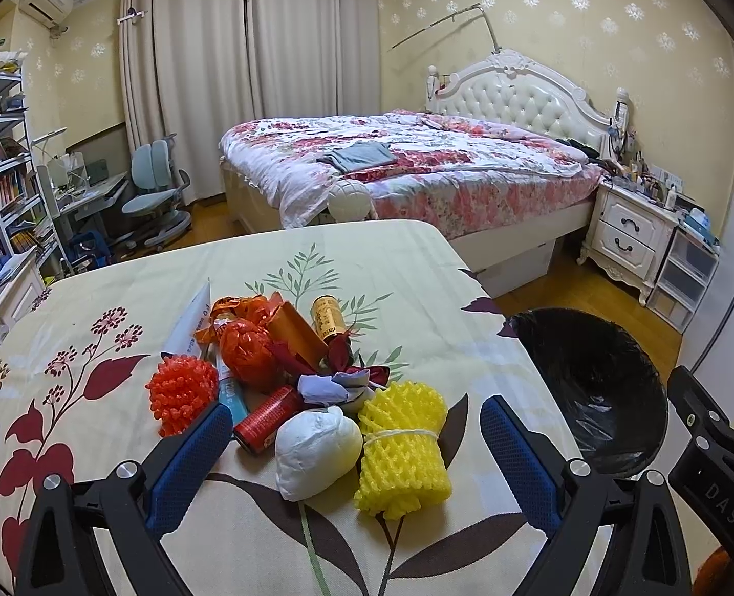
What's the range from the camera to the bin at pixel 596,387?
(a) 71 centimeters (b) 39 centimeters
(b) 39 centimeters
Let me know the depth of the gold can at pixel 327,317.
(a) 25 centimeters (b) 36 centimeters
(a) 25 centimeters
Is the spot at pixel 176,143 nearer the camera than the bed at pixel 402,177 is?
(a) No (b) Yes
(a) No
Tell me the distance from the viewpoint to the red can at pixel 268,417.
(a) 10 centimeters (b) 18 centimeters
(b) 18 centimeters
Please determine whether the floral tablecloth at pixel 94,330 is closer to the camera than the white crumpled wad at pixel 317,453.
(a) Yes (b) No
(b) No
